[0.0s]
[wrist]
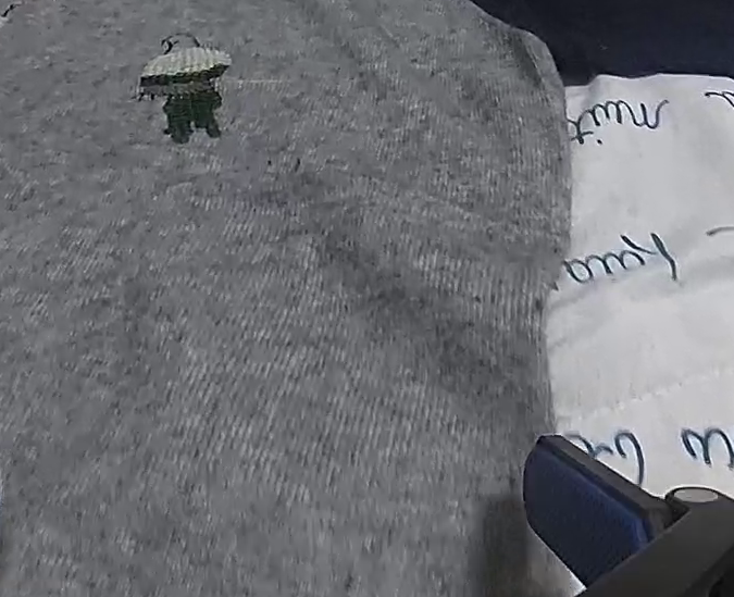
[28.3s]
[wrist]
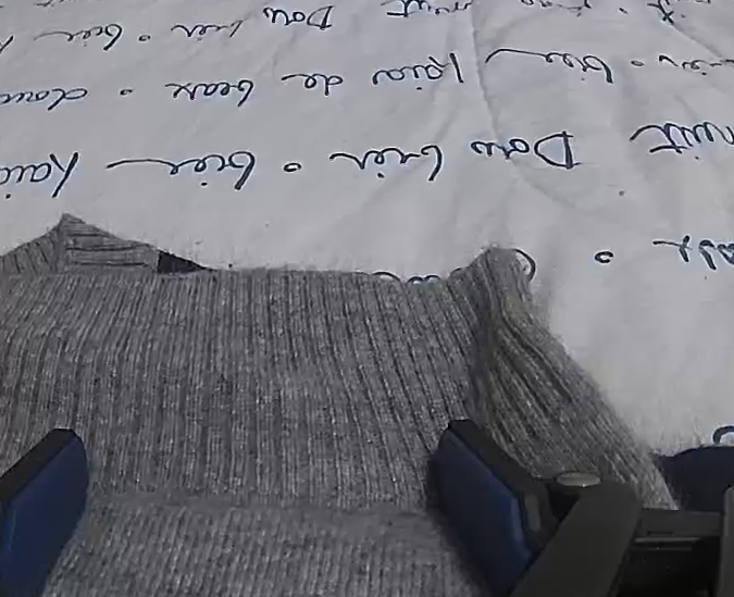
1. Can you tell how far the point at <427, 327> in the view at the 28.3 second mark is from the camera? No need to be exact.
Its depth is about 18 cm.
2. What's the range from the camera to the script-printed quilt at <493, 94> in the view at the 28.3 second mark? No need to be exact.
That's 28 cm.
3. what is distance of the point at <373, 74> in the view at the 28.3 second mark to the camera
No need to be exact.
It's roughly 30 cm from the lens.
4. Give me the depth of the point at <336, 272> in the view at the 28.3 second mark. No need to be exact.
The depth is 20 cm.
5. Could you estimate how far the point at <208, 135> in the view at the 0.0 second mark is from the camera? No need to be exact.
It's roughly 27 cm from the lens.
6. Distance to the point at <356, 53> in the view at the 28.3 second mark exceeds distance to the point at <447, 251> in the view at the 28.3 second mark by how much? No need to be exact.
It's 11 cm farther away.
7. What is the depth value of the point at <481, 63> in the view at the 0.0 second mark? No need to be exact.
I'd say 29 cm.
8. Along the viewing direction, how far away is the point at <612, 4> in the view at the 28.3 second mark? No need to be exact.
35 cm.
